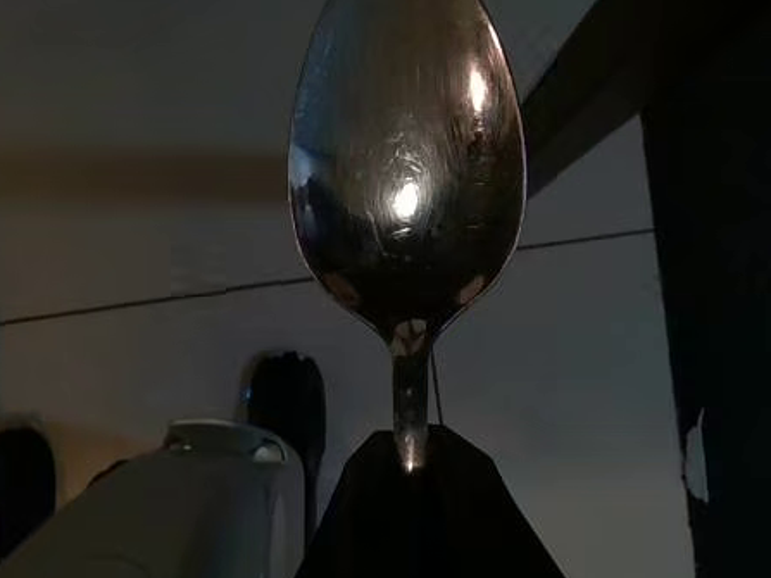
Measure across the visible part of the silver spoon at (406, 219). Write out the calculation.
True size ≈ 3.5 cm
Endpoints: (294, 219), (521, 219)
Size in pixels = 521 − 294 = 227 px
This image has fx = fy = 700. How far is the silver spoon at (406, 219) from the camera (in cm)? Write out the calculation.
Depth = focal length × true size / size in pixels = 700 × 3.5 / 227 = 10.8 cm
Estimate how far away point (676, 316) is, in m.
0.629
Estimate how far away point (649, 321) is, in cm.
63.0
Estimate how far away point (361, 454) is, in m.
0.102
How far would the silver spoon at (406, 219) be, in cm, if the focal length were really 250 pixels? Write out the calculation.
Depth = focal length × true size / size in pixels = 250 × 3.5 / 227 = 3.9 cm
